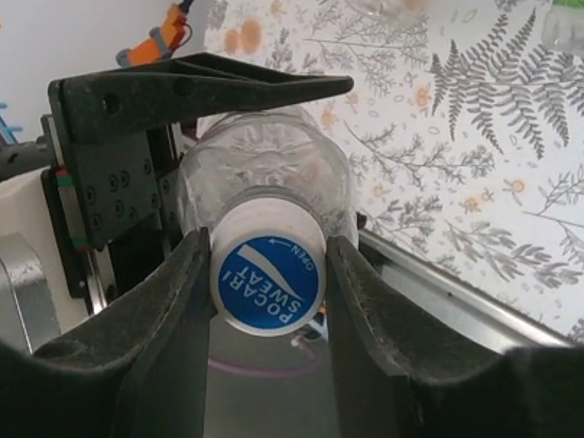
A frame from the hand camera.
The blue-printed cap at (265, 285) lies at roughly 5.4 in from the camera.
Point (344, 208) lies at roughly 7.1 in from the camera.
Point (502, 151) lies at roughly 16.4 in from the camera.
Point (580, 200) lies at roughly 14.9 in from the camera.
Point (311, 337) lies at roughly 24.4 in from the camera.
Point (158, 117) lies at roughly 8.1 in from the camera.
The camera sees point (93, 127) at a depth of 7.4 in.
